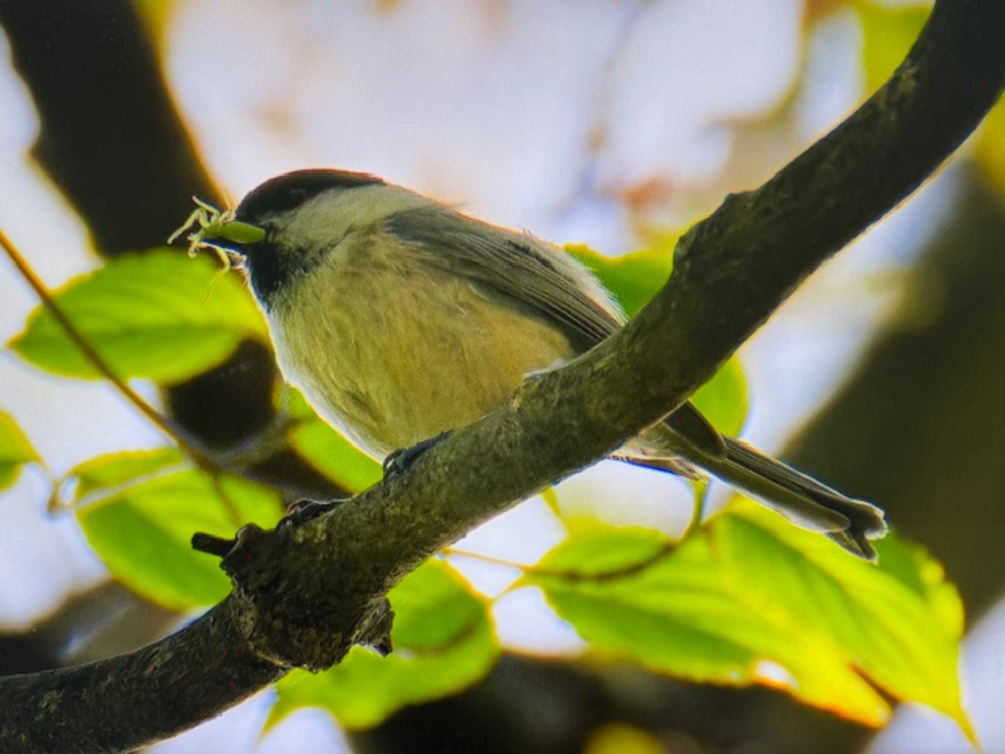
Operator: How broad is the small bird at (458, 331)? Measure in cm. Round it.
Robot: 4 cm
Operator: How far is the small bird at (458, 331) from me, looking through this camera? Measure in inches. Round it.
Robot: 10 in
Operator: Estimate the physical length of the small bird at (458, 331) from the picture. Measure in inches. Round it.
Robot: 5 in
